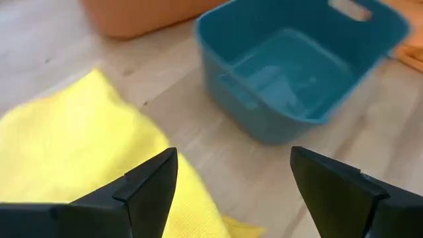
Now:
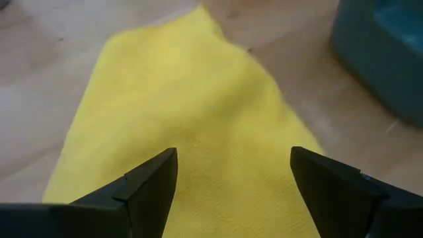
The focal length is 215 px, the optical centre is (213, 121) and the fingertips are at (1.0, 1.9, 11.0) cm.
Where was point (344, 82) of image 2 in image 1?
[220, 118]
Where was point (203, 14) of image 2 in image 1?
[98, 77]
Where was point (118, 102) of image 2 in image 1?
[21, 179]
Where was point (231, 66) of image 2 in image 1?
[126, 127]
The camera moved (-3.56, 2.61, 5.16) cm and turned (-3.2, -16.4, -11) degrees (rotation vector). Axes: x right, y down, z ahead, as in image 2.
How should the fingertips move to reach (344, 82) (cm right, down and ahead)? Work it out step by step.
Match in image 1: (220, 118)
Lens distortion: small
Without the rotation = (220, 118) rotated by (3.2, 16.4, 11) degrees = (285, 113)
Parallax in x = 285 − 344 = -59 px
Pixels from centre = 285 − 213 = 72 px
Depth = (focal length × move right − pixels from centre × move ahead) ÷ parallax = (215 × (-3.56) − 72 × 5.16) ÷ (-59) = (-765.4 − 371.52) ÷ (-59) = -1136.92 ÷ (-59) = 19.3 cm
Right of the camera = (x − centre x) × depth ÷ focal length = (344 − 213) × 19.3 ÷ 215 = 11.8 cm
Down from the camera = (y − centre y) × depth ÷ focal length = (82 − 121) × 19.3 ÷ 215 = -3.5 cm
From the fingertips = (right, down, depth) − fingertips = (11.8, -3.5, 19.3) − (1.0, 1.9, 11.0) = (10.8, -5.4, 8.3) cm
Between the fingers? no
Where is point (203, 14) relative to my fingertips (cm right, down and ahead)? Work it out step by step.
Match in image 1: (98, 77)
Lens distortion: small
Without the rotation = (98, 77) rotated by (3.2, 16.4, 11) degrees = (177, 55)
Parallax in y = 55 − 14 = 41 px
Pixels from centre = 55 − 121 = -66 px
Depth = (focal length × move down − pixels from centre × move ahead) ÷ parallax = (215 × 2.61 − (-66) × 5.16) ÷ 41 = (561.15 − (-340.56)) ÷ 41 = 901.71 ÷ 41 = 22.0 cm
Right of the camera = (x − centre x) × depth ÷ focal length = (203 − 213) × 22.0 ÷ 215 = -1.0 cm
Down from the camera = (y − centre y) × depth ÷ focal length = (14 − 121) × 22.0 ÷ 215 = -10.9 cm
From the fingertips = (right, down, depth) − fingertips = (-1.0, -10.9, 22.0) − (1.0, 1.9, 11.0) = (-2.0, -12.8, 11.0) cm
Between the fingers? no
